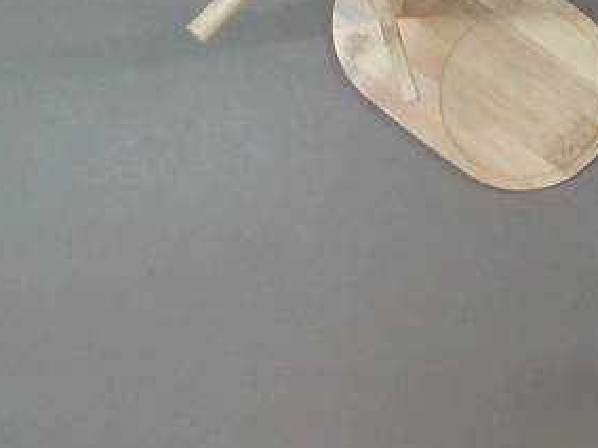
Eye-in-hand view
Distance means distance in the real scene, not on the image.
The Euclidean distance from the point at (559, 272) to the point at (175, 278) measures 29.0 cm.
The point at (278, 34) is at a depth of 61.7 cm.
The distance from the camera to the point at (371, 160) is 60.9 cm.
From the viewpoint of this photo, the point at (175, 278) is 64.2 cm away.
In camera coordinates, the point at (81, 224) has a depth of 65.3 cm.
Relative to the camera, the point at (38, 327) sits at a depth of 66.5 cm.
The z-distance from the camera to the point at (559, 272) is 58.6 cm.
